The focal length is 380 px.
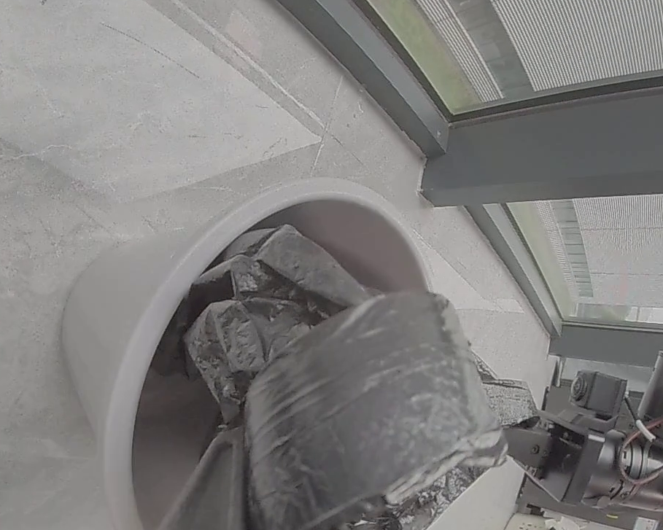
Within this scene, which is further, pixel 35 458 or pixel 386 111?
pixel 386 111

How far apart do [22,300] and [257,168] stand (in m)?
0.303

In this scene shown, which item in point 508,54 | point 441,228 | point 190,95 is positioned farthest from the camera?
point 441,228

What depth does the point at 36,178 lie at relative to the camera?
0.256 m

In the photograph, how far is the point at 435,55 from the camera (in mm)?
566

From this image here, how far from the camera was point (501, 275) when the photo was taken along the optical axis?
1.100m

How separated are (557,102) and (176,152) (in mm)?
601

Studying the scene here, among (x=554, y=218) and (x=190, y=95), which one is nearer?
(x=190, y=95)

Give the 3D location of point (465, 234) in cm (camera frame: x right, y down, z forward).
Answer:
(31.8, -6.9, 89.5)

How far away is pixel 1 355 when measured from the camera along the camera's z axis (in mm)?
240

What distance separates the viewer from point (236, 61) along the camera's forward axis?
1.364 feet

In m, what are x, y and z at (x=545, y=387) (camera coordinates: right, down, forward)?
(1.053, 0.592, 1.749)

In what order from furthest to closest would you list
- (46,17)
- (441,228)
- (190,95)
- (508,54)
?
(441,228) → (508,54) → (190,95) → (46,17)

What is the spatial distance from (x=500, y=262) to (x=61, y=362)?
1091 millimetres

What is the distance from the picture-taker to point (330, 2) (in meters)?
0.465

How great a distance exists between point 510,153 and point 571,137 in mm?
101

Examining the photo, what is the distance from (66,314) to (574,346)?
1.943 m

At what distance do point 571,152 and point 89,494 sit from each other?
76.8 centimetres

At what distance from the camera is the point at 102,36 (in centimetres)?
29.0

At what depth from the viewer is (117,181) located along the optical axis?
1.037 ft

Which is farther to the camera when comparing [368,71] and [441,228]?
[441,228]

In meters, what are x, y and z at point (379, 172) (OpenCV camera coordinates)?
(0.085, -0.156, 0.644)

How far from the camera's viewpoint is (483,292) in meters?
0.993
